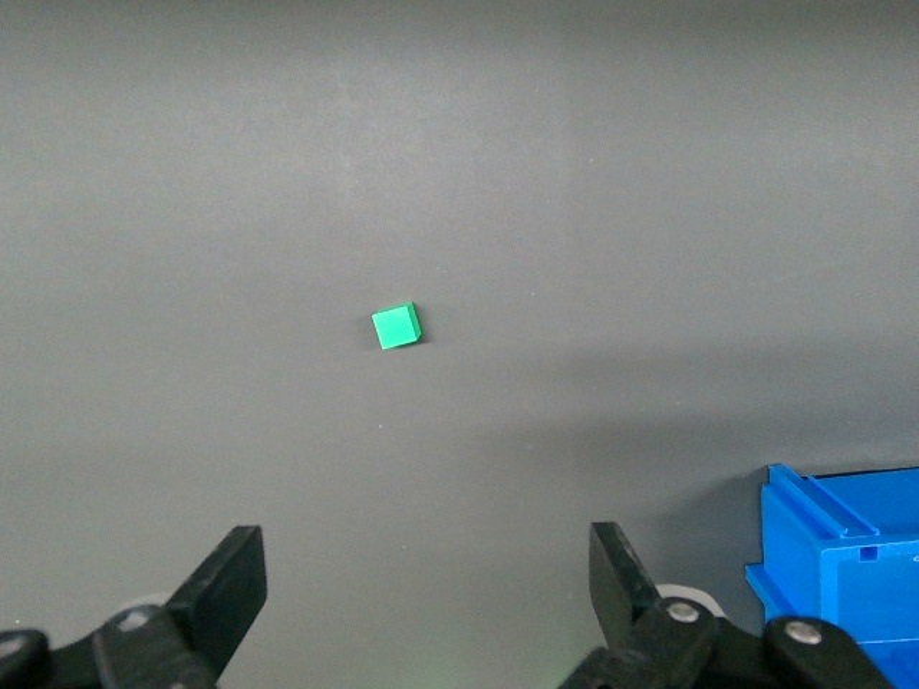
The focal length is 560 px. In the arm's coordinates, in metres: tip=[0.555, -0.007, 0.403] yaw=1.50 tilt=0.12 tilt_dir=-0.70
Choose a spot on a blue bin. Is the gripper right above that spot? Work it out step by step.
Blue bin: at (840, 560)
Spot straight below the gripper: (483, 336)
Error right in the picture ≈ 0.290 m
Error up in the picture ≈ -0.165 m
Picture right, in the arm's axes = (cos(yaw), sin(yaw)) = (cos(1.50), sin(1.50)) = (0.071, 0.997)
Picture up, in the arm's axes = (-sin(yaw), cos(yaw)) = (-0.997, 0.071)
Move = error right × picture right + error up × picture up = 0.290 × (0.071, 0.997) + (-0.165) × (-0.997, 0.071) = (0.185, 0.277) m
Goal = tip + move = (0.555, -0.007) + (0.185, 0.277) = (0.740, 0.270) m
Distance to move = √(0.185² + 0.277²) = 0.333 m
Lined up (within 0.02 m)? 0.333 ≥ 0.02, so no
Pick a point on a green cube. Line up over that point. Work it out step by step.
Green cube: at (397, 327)
Spot straight below the gripper: (483, 336)
Error right in the picture ≈ -0.081 m
Error up in the picture ≈ 0.015 m
Picture right, in the arm's axes = (cos(yaw), sin(yaw)) = (cos(1.50), sin(1.50)) = (0.071, 0.997)
Picture up, in the arm's axes = (-sin(yaw), cos(yaw)) = (-0.997, 0.071)
Move = error right × picture right + error up × picture up = -0.081 × (0.071, 0.997) + 0.015 × (-0.997, 0.071) = (-0.021, -0.080) m
Goal = tip + move = (0.555, -0.007) + (-0.021, -0.080) = (0.534, -0.087) m
Distance to move = √((-0.021)² + (-0.080)²) = 0.083 m
Already lined up (within 0.02 m)? 0.083 ≥ 0.02, so no
